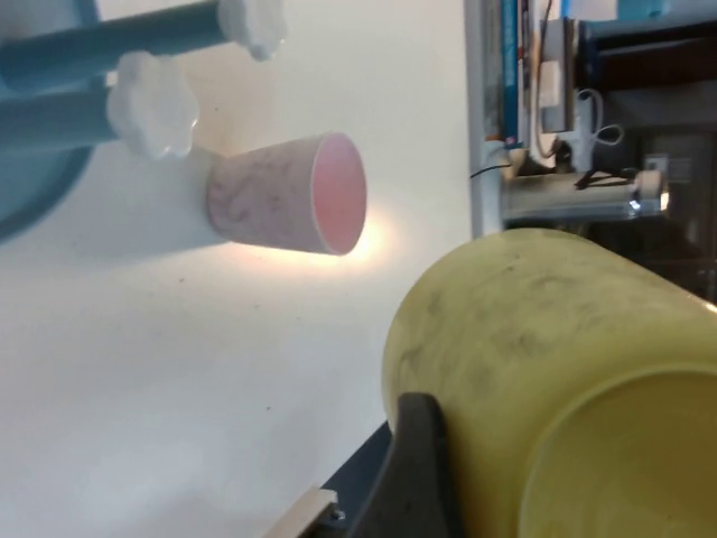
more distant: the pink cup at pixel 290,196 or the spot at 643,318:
the pink cup at pixel 290,196
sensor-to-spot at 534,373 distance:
11cm
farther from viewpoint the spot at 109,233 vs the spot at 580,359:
the spot at 109,233
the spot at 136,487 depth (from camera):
37cm
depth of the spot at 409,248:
72cm
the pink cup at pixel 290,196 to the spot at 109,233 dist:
10cm
